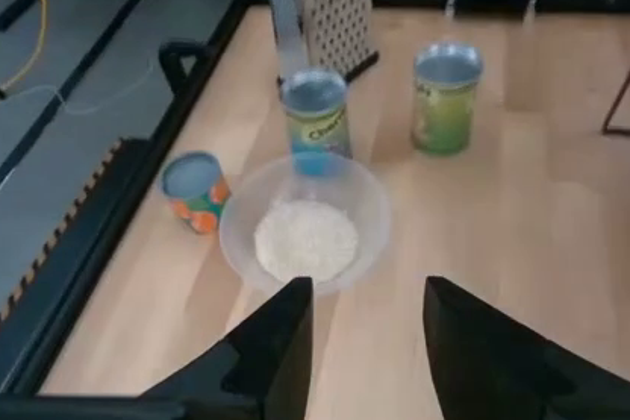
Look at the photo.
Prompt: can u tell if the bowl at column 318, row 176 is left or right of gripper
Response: left

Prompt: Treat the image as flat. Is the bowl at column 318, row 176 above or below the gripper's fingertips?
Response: above

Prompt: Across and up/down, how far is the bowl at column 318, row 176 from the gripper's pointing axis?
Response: 0.6 inches to the left, 3.3 inches down

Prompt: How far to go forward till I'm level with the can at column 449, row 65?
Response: ~16.2 inches

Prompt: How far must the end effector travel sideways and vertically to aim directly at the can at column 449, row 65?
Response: 4.6 inches to the right, 0.9 inches up

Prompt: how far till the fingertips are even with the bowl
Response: ~15.1 inches

